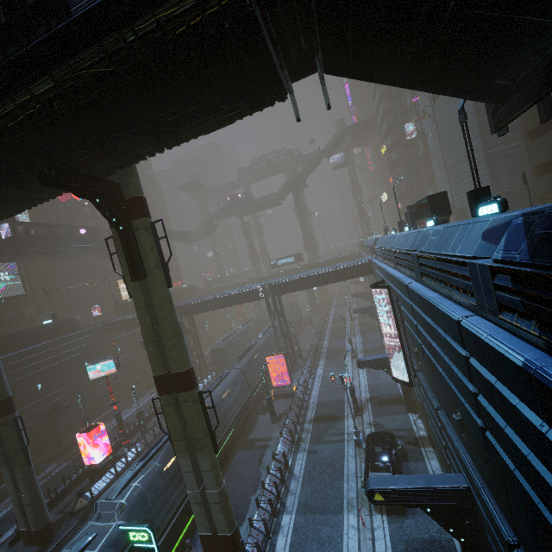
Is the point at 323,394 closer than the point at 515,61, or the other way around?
the point at 515,61

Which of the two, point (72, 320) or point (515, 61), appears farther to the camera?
point (72, 320)

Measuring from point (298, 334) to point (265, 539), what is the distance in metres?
41.1

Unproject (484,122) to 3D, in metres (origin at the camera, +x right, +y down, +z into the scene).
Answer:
(18.29, -13.44, 24.23)

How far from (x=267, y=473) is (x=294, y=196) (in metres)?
56.7

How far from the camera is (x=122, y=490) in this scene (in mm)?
14180

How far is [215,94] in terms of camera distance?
9031mm

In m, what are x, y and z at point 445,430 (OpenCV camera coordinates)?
(7.27, 6.64, 11.84)

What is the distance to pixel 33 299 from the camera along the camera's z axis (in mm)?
43844

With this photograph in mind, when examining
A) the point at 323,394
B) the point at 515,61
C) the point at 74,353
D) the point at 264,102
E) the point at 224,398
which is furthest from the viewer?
the point at 74,353

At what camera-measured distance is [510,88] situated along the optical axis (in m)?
7.88

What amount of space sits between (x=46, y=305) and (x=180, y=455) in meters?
49.3

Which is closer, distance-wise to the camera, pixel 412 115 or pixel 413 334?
pixel 413 334

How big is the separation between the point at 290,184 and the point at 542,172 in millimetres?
48785

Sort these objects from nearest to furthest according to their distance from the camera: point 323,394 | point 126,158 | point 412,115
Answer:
point 126,158 < point 323,394 < point 412,115

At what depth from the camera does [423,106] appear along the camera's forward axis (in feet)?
129

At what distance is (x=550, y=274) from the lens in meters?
3.80

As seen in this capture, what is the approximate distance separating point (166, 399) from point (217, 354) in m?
25.2

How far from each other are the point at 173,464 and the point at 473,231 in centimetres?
2115

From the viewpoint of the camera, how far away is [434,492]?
400 inches

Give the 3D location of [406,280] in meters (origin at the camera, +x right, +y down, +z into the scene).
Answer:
(6.24, 0.23, 13.19)

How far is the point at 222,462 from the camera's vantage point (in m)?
21.2

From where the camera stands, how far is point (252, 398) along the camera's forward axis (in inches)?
1115
